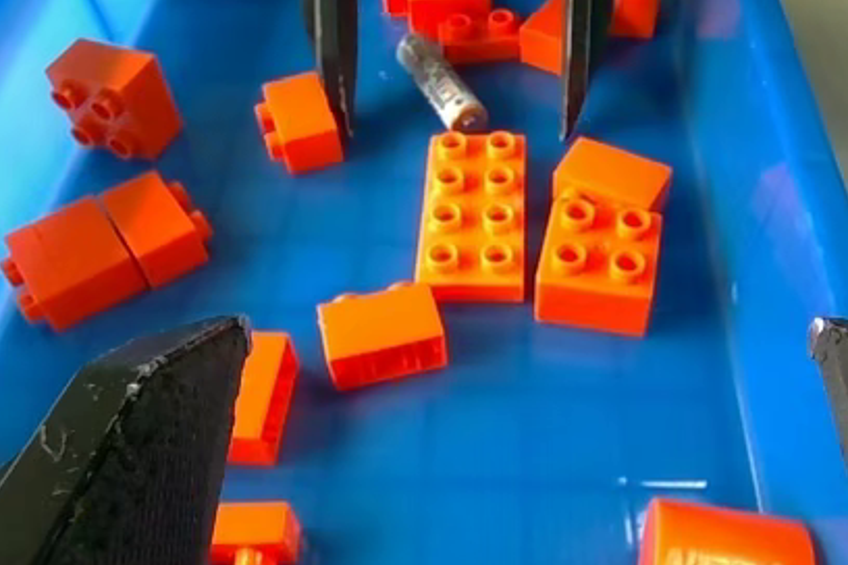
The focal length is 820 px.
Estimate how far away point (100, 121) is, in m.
0.253
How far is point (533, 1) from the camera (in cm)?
31.0
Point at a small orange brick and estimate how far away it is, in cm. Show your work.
Pixel: (597, 258)
Opposite edges: (588, 326), (607, 207)
Size in pixels = √((607 − 588)² + (326 − 207)²) = 121 px
Actual size ≈ 3.3 cm
Depth = focal length × actual size ÷ size in pixels = 820 × 3.3 ÷ 121 = 22.4 cm
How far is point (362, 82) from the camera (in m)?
0.285
